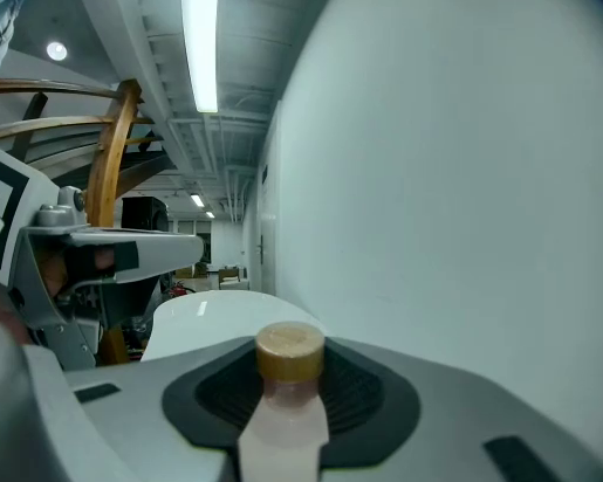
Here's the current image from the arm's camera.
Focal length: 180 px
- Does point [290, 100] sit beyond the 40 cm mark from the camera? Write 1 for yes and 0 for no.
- 1
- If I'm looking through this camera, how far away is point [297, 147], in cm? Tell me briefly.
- The range from the camera to point [297, 147] is 75.9 cm.
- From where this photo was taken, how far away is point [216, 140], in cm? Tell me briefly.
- From the viewpoint of this photo, point [216, 140] is 161.0 cm away.
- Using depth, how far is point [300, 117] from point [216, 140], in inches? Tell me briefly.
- The Euclidean distance from point [300, 117] to point [216, 140] measures 52.9 in.
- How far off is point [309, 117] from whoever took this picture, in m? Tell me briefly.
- Point [309, 117] appears at a camera distance of 0.630 m.
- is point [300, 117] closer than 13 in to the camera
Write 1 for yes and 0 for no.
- 0
